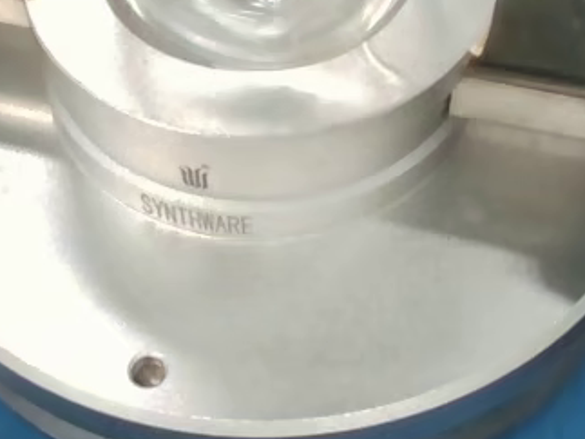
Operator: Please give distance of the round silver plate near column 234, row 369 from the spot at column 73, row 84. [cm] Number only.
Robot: 5.1
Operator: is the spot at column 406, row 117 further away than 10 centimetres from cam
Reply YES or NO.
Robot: YES
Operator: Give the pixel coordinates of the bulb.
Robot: Not in the image
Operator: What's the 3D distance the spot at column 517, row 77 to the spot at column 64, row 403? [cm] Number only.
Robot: 8.6
